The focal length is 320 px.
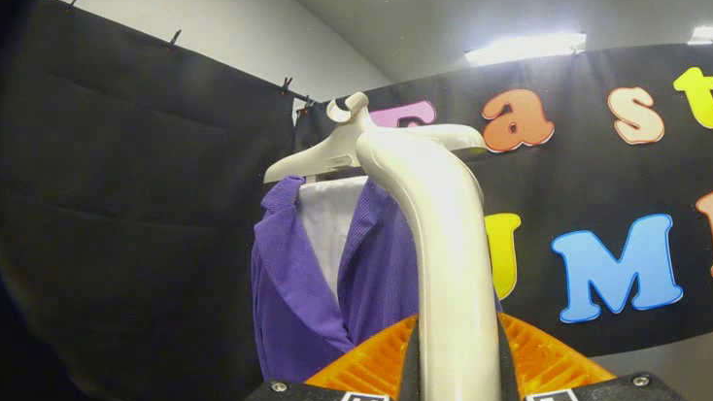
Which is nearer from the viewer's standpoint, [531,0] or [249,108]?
[249,108]

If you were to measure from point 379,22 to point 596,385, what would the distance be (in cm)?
297.0

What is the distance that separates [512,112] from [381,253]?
2.714ft

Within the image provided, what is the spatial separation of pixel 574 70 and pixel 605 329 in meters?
0.987

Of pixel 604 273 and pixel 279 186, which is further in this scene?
pixel 604 273

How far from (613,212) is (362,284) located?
0.735 metres

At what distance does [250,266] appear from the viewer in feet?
3.351

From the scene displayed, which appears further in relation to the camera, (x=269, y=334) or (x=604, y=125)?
(x=604, y=125)

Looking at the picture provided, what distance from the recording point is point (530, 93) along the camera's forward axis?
2.938 feet

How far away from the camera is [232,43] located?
5.108 feet

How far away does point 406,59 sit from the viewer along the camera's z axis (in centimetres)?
298.7

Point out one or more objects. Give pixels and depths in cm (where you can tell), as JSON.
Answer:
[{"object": "white inner panel", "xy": [330, 228], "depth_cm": 43.5}, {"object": "purple garment", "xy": [301, 291], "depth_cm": 38.9}, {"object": "white hanger", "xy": [330, 150]}, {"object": "garment steamer", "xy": [447, 272], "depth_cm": 11.9}]

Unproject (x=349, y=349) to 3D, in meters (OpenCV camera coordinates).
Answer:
(-0.022, 0.199, 0.341)

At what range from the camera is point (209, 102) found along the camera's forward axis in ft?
3.326

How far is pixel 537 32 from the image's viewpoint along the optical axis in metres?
2.202

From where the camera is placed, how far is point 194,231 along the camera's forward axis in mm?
880

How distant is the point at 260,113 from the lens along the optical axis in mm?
1226

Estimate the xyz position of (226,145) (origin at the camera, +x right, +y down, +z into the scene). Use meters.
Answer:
(-0.473, -0.206, 1.056)
